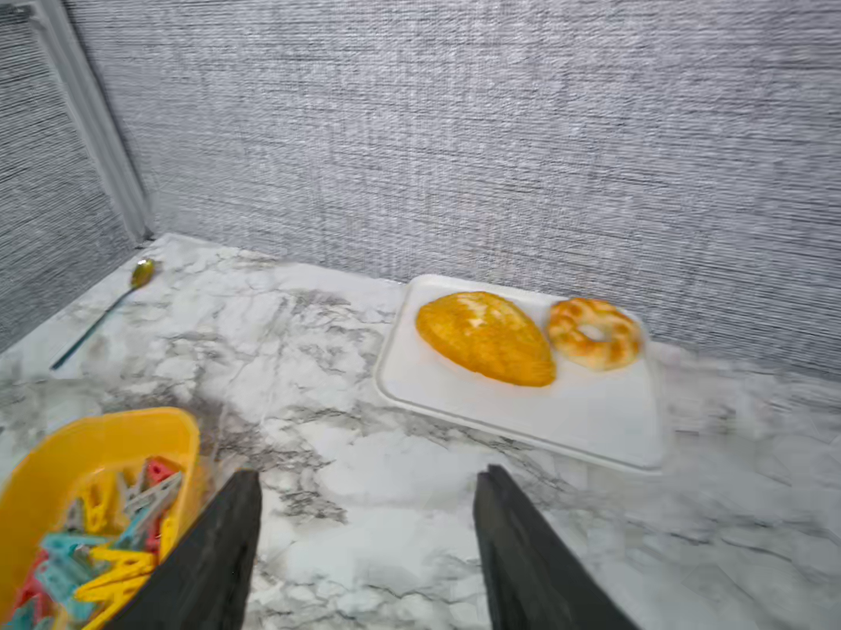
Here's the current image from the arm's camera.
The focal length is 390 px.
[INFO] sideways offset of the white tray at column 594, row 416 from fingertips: 0.238 m right
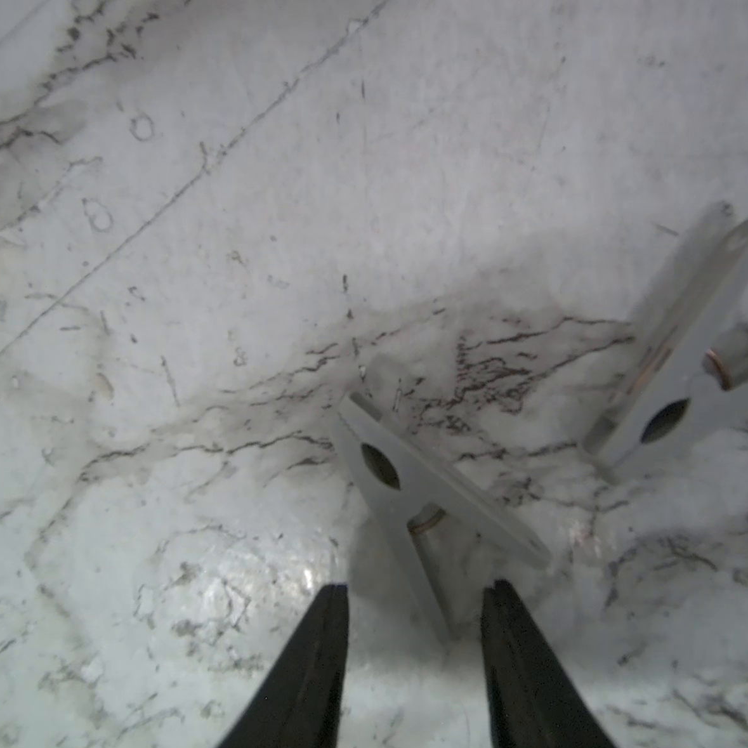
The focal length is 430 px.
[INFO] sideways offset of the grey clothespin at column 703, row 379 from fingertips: 0.055 m right
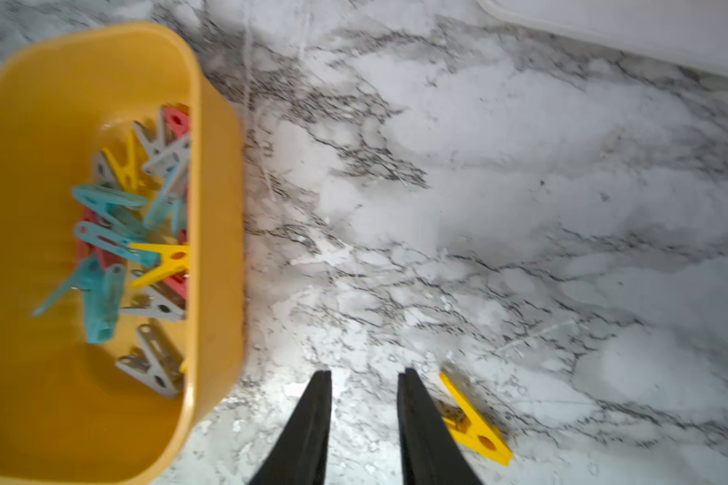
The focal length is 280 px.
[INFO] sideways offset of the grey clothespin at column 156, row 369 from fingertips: 0.149 m left
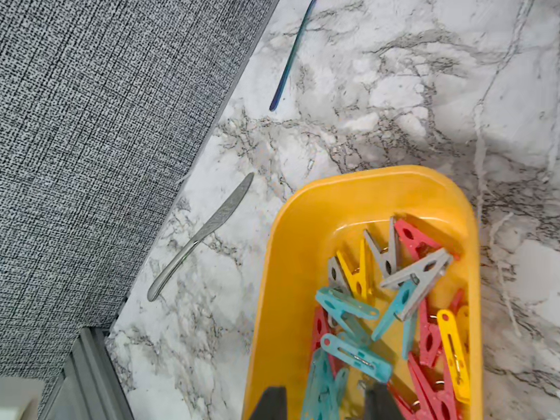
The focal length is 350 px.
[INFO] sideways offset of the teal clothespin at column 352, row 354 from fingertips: 0.021 m right
